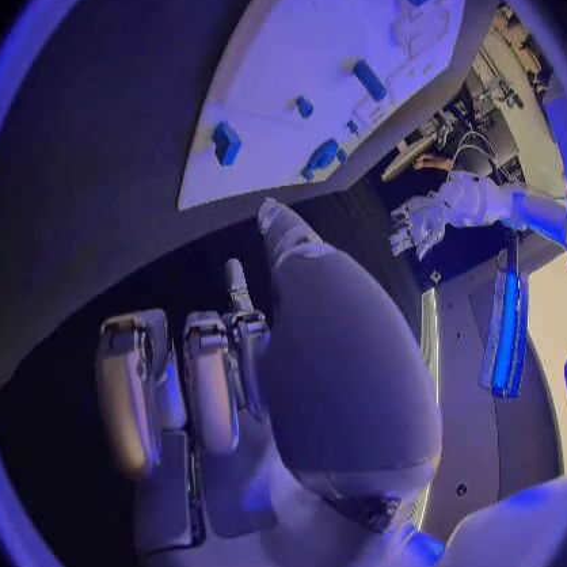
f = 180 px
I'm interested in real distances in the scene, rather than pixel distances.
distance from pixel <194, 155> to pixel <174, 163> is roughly 2 cm
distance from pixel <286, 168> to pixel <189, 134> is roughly 18 cm
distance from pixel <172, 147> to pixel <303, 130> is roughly 16 cm
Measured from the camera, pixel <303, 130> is 20 cm away.
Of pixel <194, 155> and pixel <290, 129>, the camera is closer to pixel <194, 155>.
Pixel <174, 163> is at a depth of 13 cm.
